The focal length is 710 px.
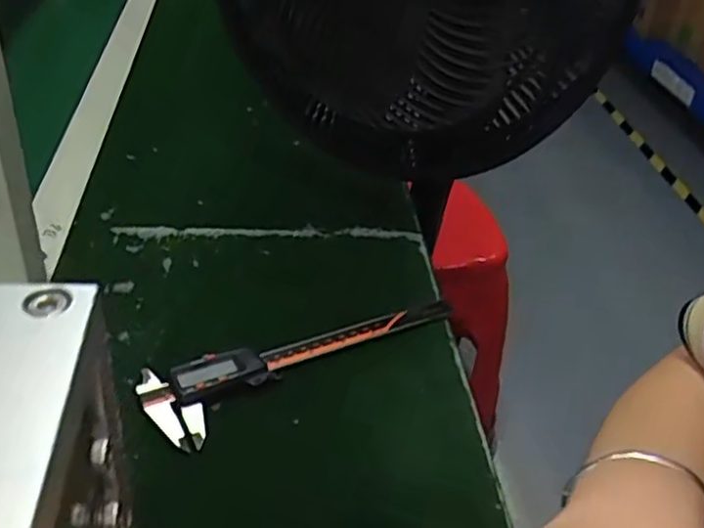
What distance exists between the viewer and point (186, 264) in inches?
21.65

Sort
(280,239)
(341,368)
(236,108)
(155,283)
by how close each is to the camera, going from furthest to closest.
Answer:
(236,108)
(280,239)
(155,283)
(341,368)

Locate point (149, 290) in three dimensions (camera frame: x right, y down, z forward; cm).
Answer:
(-15.1, 2.0, 52.5)

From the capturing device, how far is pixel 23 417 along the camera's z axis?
0.426 feet

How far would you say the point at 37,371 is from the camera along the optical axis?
5.49 inches

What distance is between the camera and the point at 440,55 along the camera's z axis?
1.698 ft

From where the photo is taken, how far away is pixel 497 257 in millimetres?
1164

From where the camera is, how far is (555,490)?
219.8 centimetres

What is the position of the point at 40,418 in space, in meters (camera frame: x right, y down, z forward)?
(-0.057, 0.028, 0.129)

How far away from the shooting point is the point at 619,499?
26.9cm

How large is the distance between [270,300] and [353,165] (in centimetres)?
13.7

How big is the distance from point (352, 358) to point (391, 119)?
0.19m

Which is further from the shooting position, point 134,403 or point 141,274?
point 141,274

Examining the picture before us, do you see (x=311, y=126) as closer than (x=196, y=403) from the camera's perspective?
No

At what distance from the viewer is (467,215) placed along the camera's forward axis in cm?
110.9

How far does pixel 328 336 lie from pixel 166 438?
132 millimetres

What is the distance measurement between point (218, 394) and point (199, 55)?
0.49m

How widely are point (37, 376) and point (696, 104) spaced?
2.06 meters

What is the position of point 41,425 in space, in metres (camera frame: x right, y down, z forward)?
(-0.056, 0.029, 0.127)

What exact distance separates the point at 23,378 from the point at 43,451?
2.1 centimetres

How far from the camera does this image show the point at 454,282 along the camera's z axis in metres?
1.16

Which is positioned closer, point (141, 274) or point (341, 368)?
point (341, 368)

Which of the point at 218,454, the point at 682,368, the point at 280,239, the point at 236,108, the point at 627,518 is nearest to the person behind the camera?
the point at 627,518
